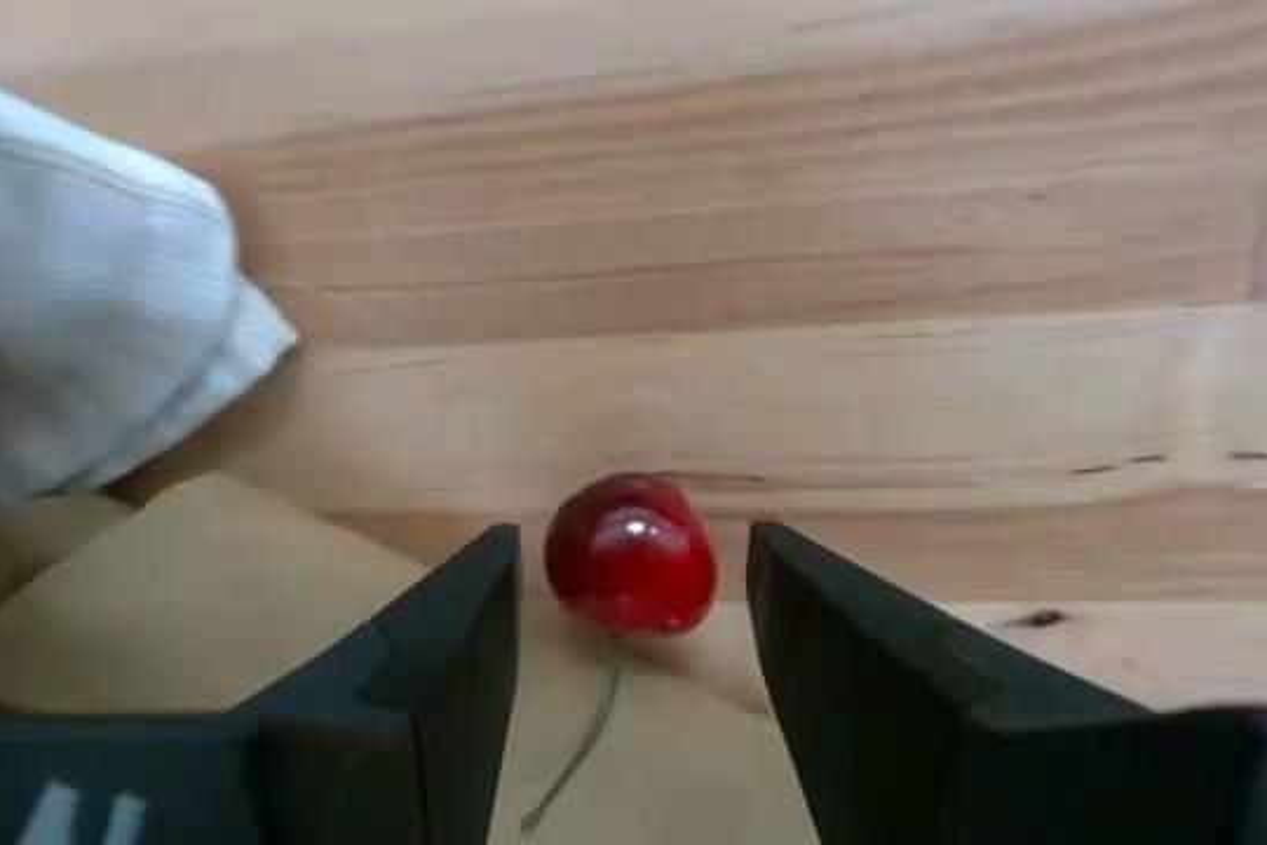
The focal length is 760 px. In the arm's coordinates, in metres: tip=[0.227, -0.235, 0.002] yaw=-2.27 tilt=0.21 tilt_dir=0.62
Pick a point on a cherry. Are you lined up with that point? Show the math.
Cherry: pixel (627, 557)
Where the gripper would land: (647, 551)
Gap right in the image: about -0.002 m
Gap up in the image: about 0.001 m
Image right, in the arm's axes = (cos(yaw), sin(yaw)) = (cos(-2.27), sin(-2.27)) = (-0.644, -0.765)
Image up, in the arm's axes = (-sin(yaw), cos(yaw)) = (0.765, -0.644)
Move = gap right * image right + gap up * image up = -0.002 * (-0.644, -0.765) + 0.001 * (0.765, -0.644) = (0.002, 0.001) m
New position = tip + move = (0.227, -0.235) + (0.002, 0.001) = (0.229, -0.234) m
Distance to move = sqrt(0.002^2 + 0.001^2) = 0.002 m
Lined up (within 0.02 m)? 0.002 < 0.02, so yes
